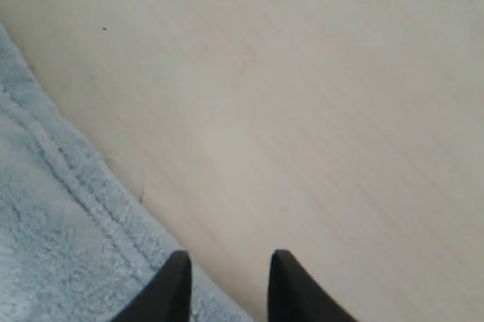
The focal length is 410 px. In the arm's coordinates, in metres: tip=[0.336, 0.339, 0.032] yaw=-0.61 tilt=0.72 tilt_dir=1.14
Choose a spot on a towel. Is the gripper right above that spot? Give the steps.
Towel: at (63, 246)
Where the gripper would land: (240, 286)
Gap right in the image ≈ -0.055 m
Gap up in the image ≈ 0.011 m
Image right, in the arm's axes = (cos(yaw), sin(yaw)) = (cos(-0.61), sin(-0.61)) = (0.820, -0.573)
Image up, in the arm's axes = (-sin(yaw), cos(yaw)) = (0.573, 0.820)
Move = gap right × image right + gap up × image up = -0.055 × (0.820, -0.573) + 0.011 × (0.573, 0.820) = (-0.039, 0.041) m
Goal = tip + move = (0.336, 0.339) + (-0.039, 0.041) = (0.297, 0.380) m
Distance to move = √((-0.039)² + 0.041²) = 0.057 m
Lined up (within 0.02 m)? 0.057 ≥ 0.02, so no
